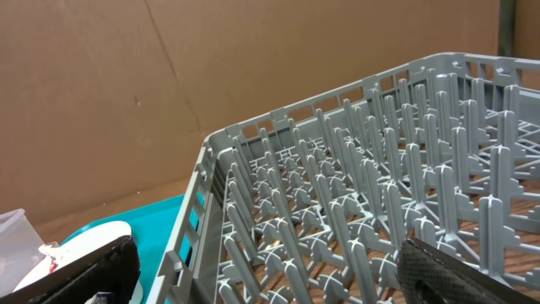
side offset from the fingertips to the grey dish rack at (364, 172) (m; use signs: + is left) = -0.106
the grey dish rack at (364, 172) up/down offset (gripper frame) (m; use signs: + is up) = -0.075
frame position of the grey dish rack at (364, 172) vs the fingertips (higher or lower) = higher
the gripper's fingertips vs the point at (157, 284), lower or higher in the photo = higher
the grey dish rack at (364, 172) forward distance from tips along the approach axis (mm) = 192
